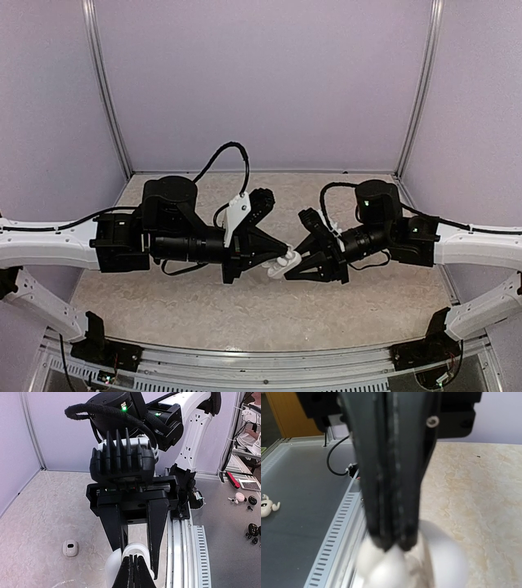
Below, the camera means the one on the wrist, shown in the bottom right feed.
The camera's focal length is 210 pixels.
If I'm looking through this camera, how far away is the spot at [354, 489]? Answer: 53.1 cm.
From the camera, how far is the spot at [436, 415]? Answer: 9.2 cm.
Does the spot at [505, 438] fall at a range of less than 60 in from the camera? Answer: Yes.
